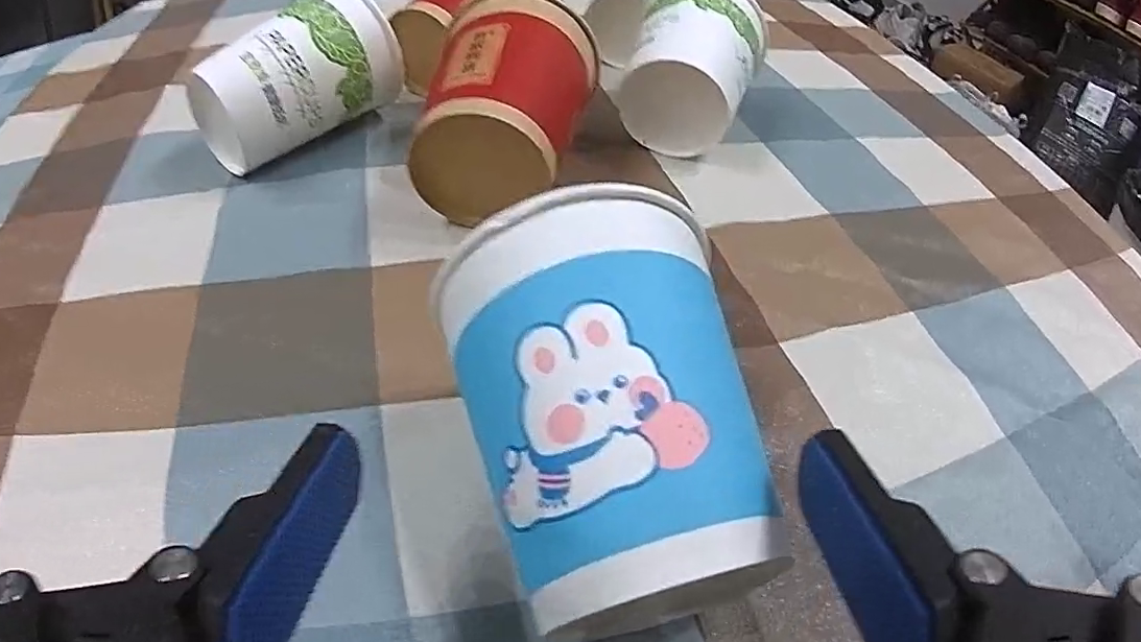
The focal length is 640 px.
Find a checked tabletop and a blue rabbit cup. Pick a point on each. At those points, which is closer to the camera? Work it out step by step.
Checked tabletop: pixel (74, 336), depth ≈ 17.7 cm
Blue rabbit cup: pixel (602, 407), depth ≈ 11.3 cm
Depths: 11.3 < 17.7
Closer to the camera: blue rabbit cup
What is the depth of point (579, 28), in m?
0.263
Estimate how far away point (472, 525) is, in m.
0.151
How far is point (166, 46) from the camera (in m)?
0.378
